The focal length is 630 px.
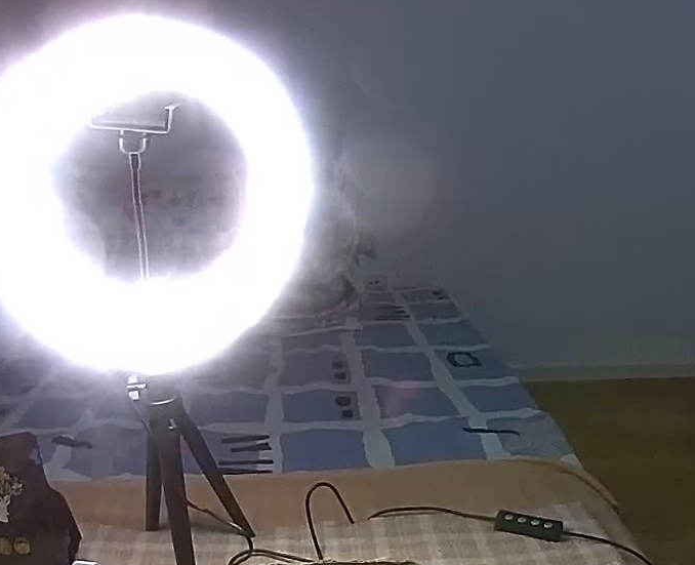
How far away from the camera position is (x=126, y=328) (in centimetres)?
48.7

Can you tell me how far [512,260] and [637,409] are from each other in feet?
1.875

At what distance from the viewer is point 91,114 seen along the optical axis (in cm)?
44.4

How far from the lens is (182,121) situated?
1.490 feet

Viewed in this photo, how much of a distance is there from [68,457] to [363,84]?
4.235 feet

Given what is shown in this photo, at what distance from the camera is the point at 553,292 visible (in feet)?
6.061

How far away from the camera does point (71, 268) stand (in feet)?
1.567

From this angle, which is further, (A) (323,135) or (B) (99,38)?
(A) (323,135)

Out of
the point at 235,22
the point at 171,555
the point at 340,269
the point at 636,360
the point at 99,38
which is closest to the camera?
the point at 99,38

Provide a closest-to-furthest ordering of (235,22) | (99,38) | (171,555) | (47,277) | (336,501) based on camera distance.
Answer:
(99,38) → (47,277) → (171,555) → (336,501) → (235,22)

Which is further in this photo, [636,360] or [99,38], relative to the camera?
[636,360]

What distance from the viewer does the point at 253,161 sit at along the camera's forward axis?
0.468m

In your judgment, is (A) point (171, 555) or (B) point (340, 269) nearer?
(A) point (171, 555)

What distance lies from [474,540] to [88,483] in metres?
0.448

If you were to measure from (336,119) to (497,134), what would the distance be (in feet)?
1.494

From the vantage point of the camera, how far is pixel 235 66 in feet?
1.468

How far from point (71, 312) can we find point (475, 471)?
1.561ft

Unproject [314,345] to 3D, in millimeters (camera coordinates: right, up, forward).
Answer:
(-66, -123, 1240)

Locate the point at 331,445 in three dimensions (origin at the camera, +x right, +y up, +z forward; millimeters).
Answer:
(-22, -213, 809)

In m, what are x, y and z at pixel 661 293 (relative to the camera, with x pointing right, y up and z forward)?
(1.006, -0.009, 1.856)

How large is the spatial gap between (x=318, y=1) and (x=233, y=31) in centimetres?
24.8

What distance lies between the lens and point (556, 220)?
1802 millimetres

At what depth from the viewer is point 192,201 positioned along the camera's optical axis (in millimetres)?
477
